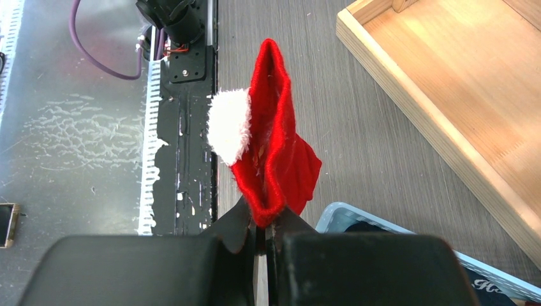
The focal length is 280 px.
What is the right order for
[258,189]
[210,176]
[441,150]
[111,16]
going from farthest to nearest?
[111,16]
[210,176]
[441,150]
[258,189]

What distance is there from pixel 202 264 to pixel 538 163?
0.486 meters

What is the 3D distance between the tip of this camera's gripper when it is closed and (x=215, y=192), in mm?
312

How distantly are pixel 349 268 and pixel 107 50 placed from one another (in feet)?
2.180

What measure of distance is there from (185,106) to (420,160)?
38.7 cm

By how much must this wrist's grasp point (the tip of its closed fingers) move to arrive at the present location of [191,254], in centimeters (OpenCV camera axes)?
(-0.6, -0.7, -11.7)

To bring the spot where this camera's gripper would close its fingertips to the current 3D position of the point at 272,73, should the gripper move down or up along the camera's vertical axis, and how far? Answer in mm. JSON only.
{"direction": "up", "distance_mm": 49}

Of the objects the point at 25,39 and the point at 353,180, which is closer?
the point at 353,180

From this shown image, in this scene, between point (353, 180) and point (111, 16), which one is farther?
point (111, 16)

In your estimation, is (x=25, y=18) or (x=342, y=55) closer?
(x=342, y=55)

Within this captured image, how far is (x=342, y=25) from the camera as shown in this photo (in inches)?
16.44

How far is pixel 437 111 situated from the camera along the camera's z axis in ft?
1.149

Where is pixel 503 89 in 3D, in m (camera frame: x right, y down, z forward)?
(0.335, -0.095, 0.386)

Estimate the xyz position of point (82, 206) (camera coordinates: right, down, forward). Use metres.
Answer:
(-0.326, 0.089, 0.483)

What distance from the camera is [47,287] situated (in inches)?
1.19

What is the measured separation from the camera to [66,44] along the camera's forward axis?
1.916 ft

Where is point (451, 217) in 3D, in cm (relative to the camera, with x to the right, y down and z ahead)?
(24.8, 8.2, 36.8)

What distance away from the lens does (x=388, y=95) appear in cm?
42.2

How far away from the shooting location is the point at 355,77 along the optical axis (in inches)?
17.31

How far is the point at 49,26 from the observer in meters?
0.608

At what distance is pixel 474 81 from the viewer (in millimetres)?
397

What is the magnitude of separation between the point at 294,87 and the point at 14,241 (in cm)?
57.2

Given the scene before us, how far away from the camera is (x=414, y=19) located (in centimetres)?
43.8

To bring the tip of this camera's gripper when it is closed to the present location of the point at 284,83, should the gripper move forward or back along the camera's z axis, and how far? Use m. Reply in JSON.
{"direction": "back", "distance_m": 0.053}

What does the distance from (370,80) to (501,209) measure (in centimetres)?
24.4

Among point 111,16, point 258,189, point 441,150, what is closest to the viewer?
point 258,189

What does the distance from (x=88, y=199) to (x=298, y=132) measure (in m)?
0.385
